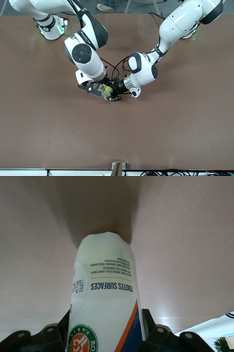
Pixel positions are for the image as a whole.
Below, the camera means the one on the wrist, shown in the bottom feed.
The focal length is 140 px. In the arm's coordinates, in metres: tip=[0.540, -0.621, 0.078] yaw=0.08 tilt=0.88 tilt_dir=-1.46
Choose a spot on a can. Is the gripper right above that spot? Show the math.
Can: pixel (106, 297)
Spot straight below the gripper: (108, 258)
Gap right in the image ~ 0.001 m
Gap up in the image ~ 0.060 m (measured in the arm's xy plane; from this camera angle, the point appears below the landing spot)
Image right, in the arm's axes = (cos(yaw), sin(yaw)) = (cos(0.08), sin(0.08)) = (0.997, 0.080)
Image up, in the arm's axes = (-sin(yaw), cos(yaw)) = (-0.080, 0.997)
Move = gap right * image right + gap up * image up = 0.001 * (0.997, 0.080) + 0.060 * (-0.080, 0.997) = (-0.004, 0.060) m
Goal = tip + move = (0.540, -0.621) + (-0.004, 0.060) = (0.536, -0.561) m
Distance to move = sqrt((-0.004)**2 + 0.060**2) = 0.060 m
Lined up (within 0.02 m)? 0.060 >= 0.02, so no
